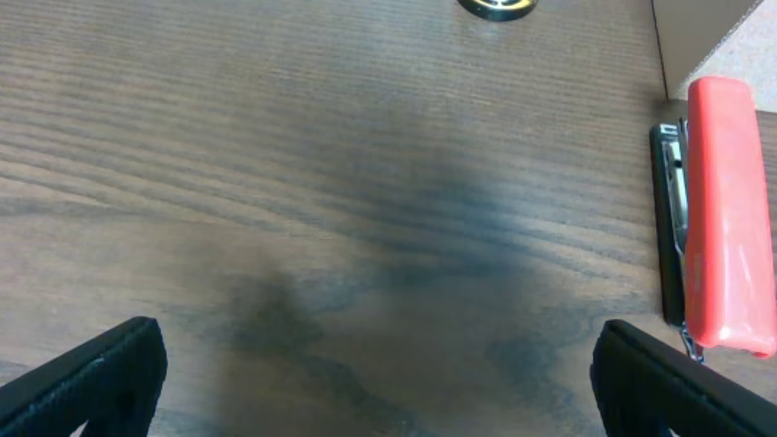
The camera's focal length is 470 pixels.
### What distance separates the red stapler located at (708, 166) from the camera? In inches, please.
Around 6.5 inches.

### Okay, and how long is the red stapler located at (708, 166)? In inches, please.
My estimate is 3.9 inches.

